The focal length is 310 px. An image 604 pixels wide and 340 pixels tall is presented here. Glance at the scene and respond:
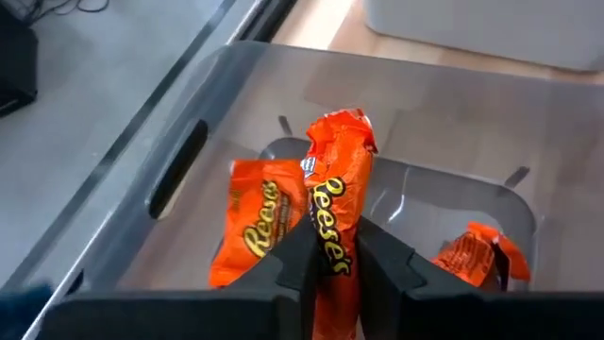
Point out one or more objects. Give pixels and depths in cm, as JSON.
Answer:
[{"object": "wrapper", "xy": [332, 247], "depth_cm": 8.5}, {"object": "orange candy packet", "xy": [338, 175], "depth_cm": 8.7}]

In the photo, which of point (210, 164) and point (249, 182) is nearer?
point (249, 182)

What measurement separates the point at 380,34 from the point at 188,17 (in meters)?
1.807

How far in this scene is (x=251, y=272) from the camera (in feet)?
0.213

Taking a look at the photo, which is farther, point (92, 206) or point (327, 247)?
point (92, 206)

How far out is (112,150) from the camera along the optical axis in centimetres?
142.4

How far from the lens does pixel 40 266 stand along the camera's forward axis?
4.053 feet

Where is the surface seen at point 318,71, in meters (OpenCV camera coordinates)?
(0.007, -0.050, 0.150)

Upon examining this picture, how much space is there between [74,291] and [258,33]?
0.226m

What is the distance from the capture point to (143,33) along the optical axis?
68.74 inches

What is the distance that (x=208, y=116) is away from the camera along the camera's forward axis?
0.168m

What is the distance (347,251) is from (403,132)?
14.3 centimetres

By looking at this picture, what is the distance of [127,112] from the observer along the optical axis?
1511 mm

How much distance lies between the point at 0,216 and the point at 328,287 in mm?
1919

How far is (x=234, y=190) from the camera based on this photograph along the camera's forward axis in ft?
0.609

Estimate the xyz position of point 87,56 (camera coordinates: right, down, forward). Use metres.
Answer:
(-1.271, -0.683, 1.768)

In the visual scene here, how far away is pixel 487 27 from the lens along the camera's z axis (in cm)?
19.8

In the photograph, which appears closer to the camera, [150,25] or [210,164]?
[210,164]
